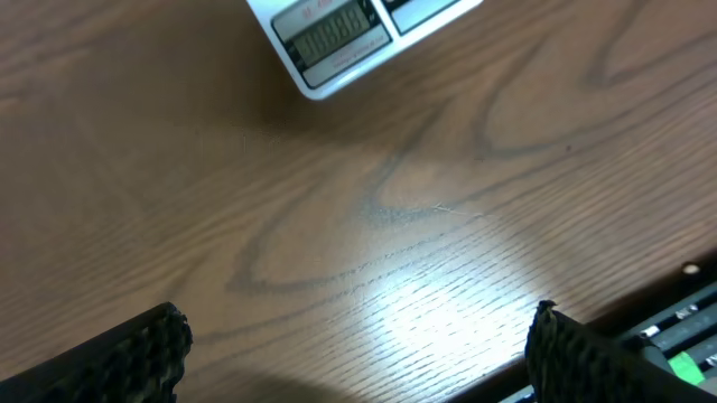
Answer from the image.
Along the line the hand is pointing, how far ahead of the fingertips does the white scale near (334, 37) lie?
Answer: 20.5 centimeters
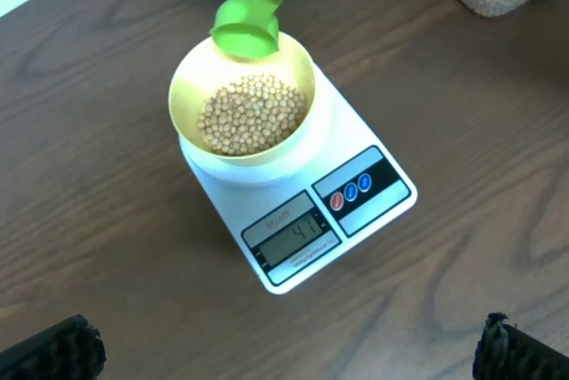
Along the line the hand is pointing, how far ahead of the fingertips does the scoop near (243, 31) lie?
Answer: 21.8 centimeters
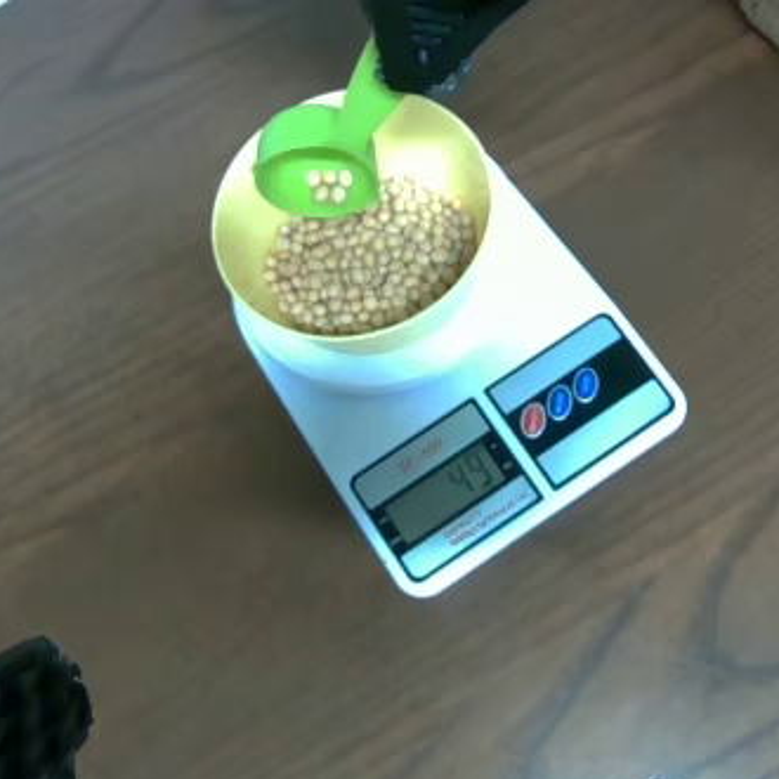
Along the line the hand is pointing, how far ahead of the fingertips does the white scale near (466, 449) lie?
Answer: 23.0 centimeters
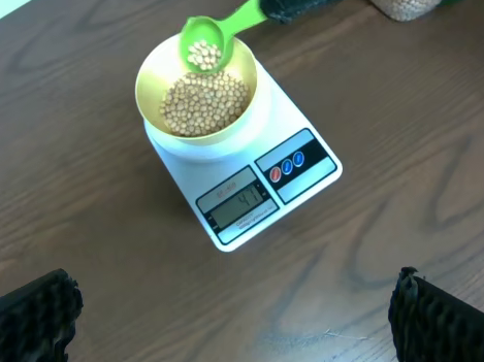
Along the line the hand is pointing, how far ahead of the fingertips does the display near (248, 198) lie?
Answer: 22.4 centimeters
